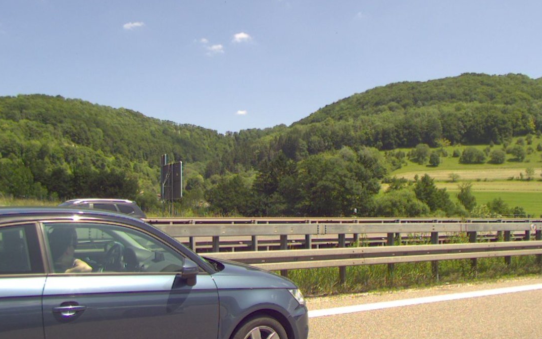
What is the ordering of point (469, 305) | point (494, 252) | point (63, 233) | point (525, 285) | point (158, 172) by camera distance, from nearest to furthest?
point (63, 233) < point (469, 305) < point (525, 285) < point (494, 252) < point (158, 172)

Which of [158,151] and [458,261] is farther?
[158,151]

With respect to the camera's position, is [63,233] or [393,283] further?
[393,283]

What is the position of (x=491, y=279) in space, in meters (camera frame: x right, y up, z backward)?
(4.24, -2.08, -10.11)

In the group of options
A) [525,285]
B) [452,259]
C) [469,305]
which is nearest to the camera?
[469,305]

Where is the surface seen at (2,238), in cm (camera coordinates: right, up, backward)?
(-220, -54, -384)

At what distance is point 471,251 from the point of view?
10973 millimetres

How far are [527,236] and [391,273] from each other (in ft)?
21.5

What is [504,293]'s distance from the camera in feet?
28.4

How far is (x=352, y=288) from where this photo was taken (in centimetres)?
930

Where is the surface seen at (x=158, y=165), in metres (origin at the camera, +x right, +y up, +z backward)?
(-7.00, 0.19, -30.33)

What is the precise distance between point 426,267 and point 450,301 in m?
3.17

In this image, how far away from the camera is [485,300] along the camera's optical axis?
314 inches

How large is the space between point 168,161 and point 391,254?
69.8 ft

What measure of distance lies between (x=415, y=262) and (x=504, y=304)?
3.17 metres

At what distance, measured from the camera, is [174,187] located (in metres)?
28.4

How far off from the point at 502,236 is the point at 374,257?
4.74m

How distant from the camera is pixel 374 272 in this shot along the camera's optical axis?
972 centimetres

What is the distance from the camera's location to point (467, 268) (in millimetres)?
11504

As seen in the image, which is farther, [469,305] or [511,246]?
[511,246]

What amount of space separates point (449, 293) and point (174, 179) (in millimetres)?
21801

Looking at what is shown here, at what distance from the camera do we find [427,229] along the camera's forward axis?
431 inches

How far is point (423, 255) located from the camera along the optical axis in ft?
33.0
